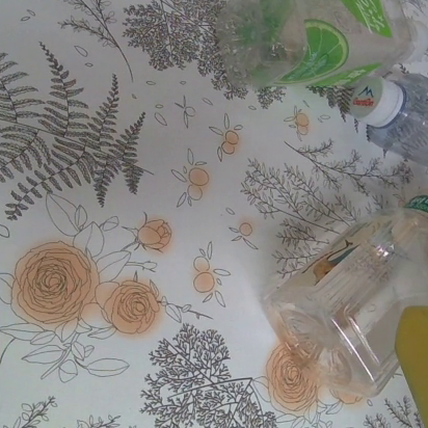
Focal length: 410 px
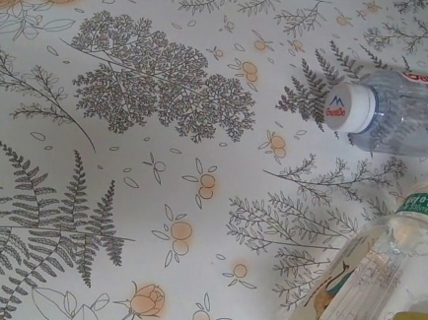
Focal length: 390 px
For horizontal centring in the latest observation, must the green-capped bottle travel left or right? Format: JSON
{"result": "left"}

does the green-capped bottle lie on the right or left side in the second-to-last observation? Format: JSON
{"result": "right"}

